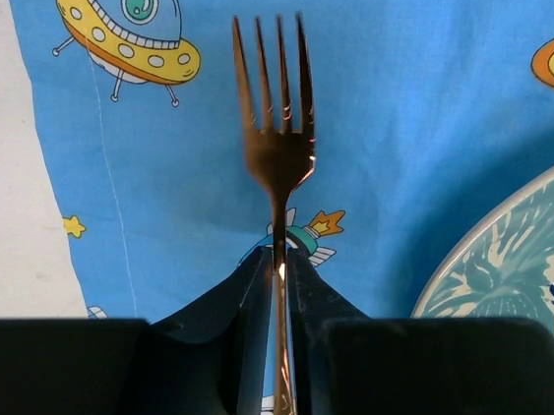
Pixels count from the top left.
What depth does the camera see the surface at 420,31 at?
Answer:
~116mm
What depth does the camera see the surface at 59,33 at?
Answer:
~144mm
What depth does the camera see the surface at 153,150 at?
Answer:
~156mm
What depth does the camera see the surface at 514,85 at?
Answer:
~115mm
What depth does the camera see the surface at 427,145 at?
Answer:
~129mm
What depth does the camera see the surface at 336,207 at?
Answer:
~147mm
